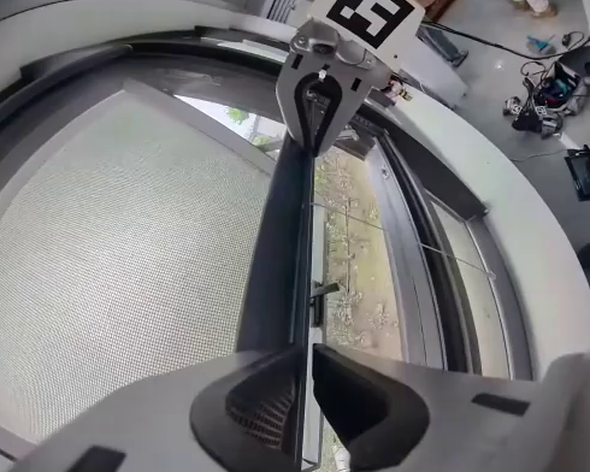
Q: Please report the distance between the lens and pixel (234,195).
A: Close to 47.2 cm.
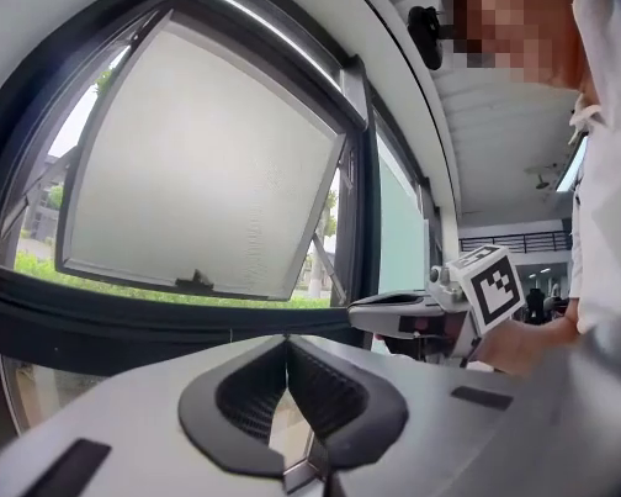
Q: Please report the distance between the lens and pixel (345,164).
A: Close to 74.3 cm.
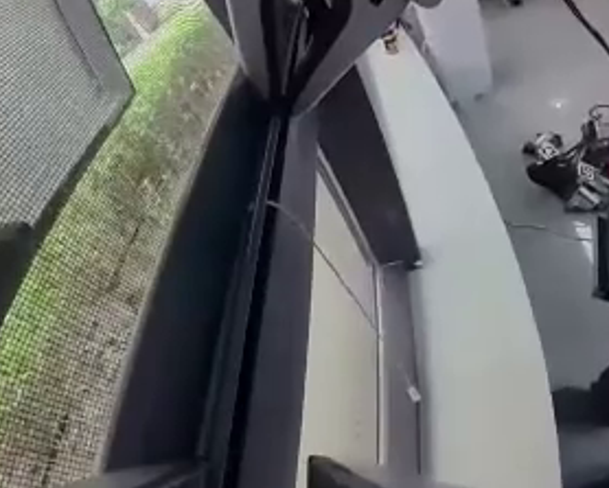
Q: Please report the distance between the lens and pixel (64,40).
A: Close to 40.0 cm.
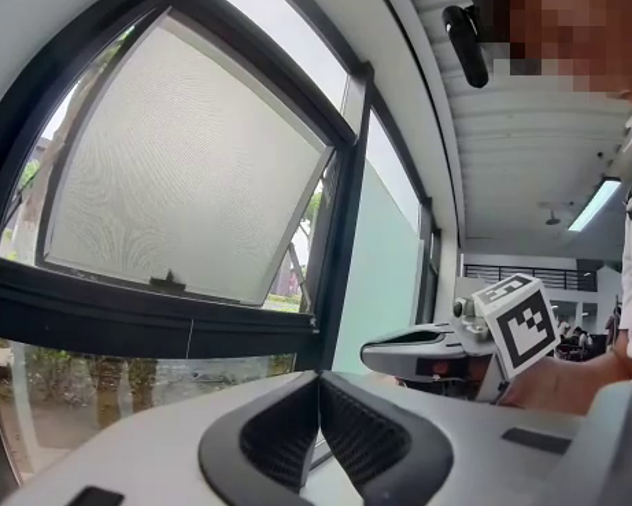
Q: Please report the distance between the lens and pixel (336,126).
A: Close to 75.2 cm.
